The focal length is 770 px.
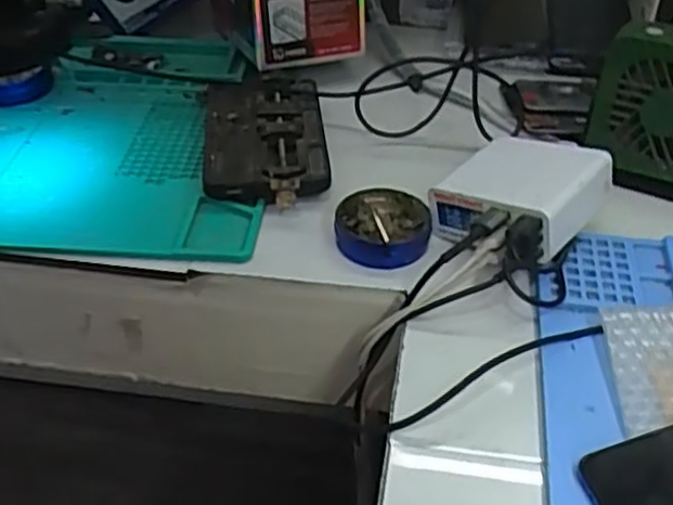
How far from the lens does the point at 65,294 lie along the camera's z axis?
50.6cm

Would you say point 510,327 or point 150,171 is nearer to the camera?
point 510,327

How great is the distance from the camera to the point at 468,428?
39.2 cm

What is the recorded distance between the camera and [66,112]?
0.62m

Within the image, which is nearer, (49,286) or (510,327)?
(510,327)

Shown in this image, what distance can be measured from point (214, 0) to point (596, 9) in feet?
1.26

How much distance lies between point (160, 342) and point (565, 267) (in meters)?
0.27

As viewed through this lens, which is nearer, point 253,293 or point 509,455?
point 509,455

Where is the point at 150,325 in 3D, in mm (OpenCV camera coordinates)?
(-123, 48, 514)

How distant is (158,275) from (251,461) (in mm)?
840

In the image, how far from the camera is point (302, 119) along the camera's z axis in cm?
57.1

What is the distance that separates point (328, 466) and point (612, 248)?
2.801 feet

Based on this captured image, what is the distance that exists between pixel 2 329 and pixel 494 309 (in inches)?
13.32

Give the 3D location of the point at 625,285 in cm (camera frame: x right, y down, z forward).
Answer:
(17.7, 2.0, 46.2)

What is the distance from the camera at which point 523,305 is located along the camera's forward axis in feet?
1.49

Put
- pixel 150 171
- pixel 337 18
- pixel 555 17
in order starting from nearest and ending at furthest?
pixel 150 171 < pixel 337 18 < pixel 555 17

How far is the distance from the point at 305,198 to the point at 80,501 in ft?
2.87

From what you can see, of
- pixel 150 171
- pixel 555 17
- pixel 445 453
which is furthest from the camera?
pixel 555 17

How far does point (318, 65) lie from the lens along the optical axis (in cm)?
65.4

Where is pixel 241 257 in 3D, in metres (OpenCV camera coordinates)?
(-0.059, 0.003, 0.480)

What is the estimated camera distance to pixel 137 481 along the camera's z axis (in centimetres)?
123.1

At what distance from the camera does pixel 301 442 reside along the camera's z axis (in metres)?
1.28

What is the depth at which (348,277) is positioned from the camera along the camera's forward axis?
0.47 metres
